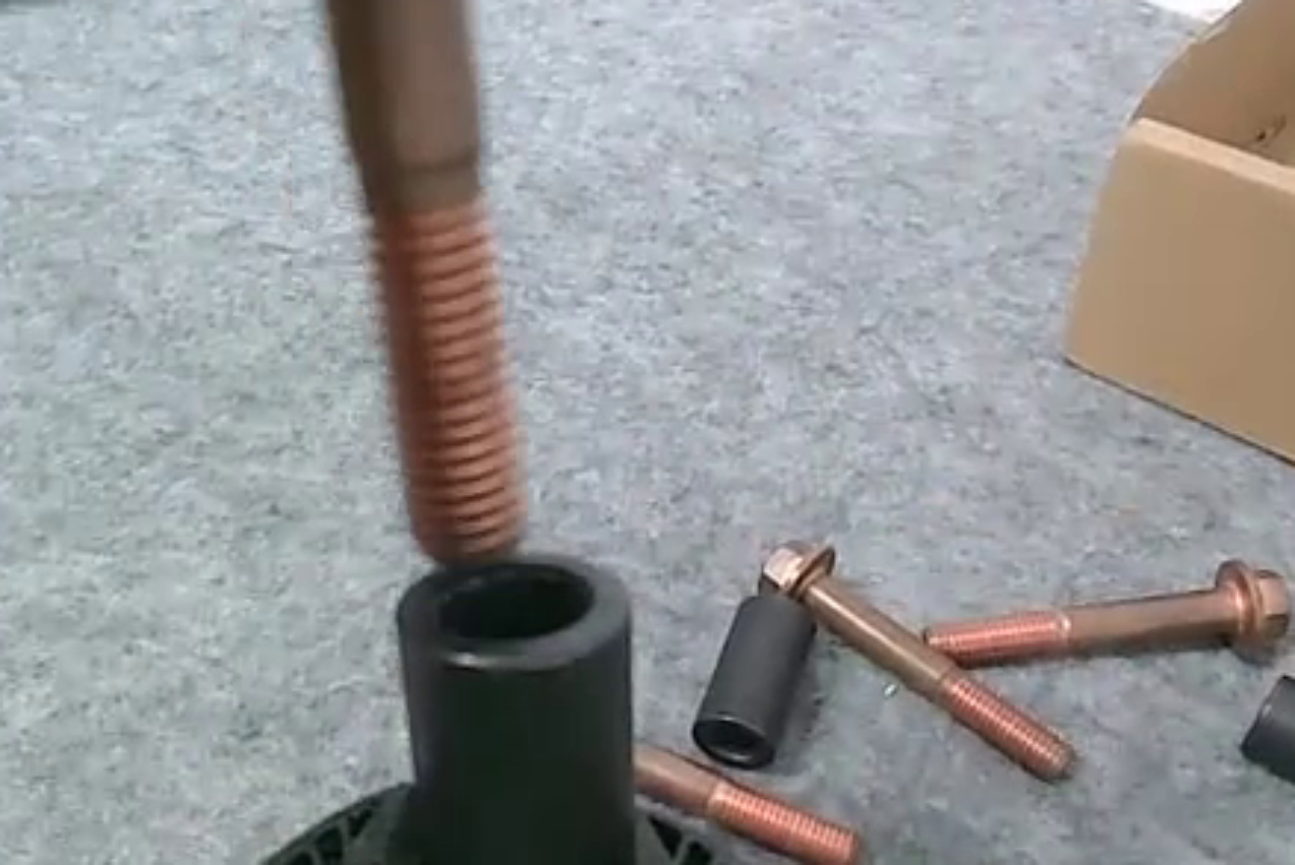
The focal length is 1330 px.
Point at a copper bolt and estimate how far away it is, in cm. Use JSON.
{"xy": [886, 642], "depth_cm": 28.3}
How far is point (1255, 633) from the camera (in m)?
0.280
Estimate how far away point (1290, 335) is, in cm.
30.2
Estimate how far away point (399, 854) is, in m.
0.120
